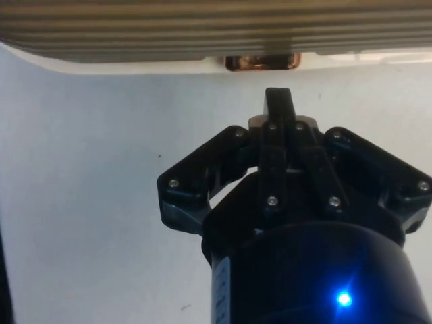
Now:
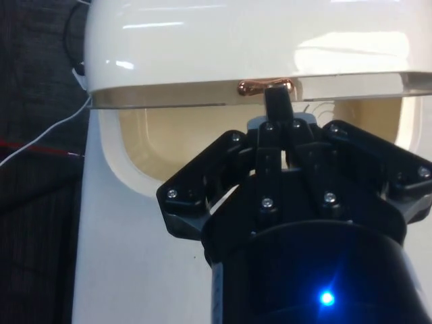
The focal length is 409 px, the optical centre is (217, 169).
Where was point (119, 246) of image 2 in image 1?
[46, 140]
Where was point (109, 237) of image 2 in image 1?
[30, 128]
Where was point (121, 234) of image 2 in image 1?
[46, 123]
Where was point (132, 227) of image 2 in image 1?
[62, 113]
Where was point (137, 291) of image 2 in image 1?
[82, 199]
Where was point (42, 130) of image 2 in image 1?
out of view
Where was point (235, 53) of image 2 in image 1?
out of view
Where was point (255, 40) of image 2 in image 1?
out of view
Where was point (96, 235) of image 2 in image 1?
[10, 125]
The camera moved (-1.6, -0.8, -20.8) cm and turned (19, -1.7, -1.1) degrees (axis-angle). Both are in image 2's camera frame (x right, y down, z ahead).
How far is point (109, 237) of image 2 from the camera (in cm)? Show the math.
Same point in image 1: (30, 128)
Lens distortion: small
Corrected for the turn = (30, 128) rotated by (-19, 1.7, 1.1) degrees = (40, 262)
Disparity in x = 40 - 109 = -69 px
Pixels from centre = 40 - 217 = -177 px
Depth = (focal length * move right - pixels from centre * move ahead) / disparity = (409 * (-1.6) - (-177) * (-20.8)) / (-69) = (-654.4 - 3681.6) / (-69) = -4336 / (-69) = 62.8 cm
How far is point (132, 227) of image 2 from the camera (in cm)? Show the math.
Same point in image 1: (62, 113)
Lens distortion: small
Corrected for the turn = (62, 113) rotated by (-19, 1.7, 1.1) degrees = (74, 247)
Disparity in x = 74 - 132 = -58 px
Pixels from centre = 74 - 217 = -143 px
Depth = (focal length * move right - pixels from centre * move ahead) / disparity = (409 * (-1.6) - (-143) * (-20.8)) / (-58) = (-654.4 - 2974.4) / (-58) = -3628.8 / (-58) = 62.6 cm
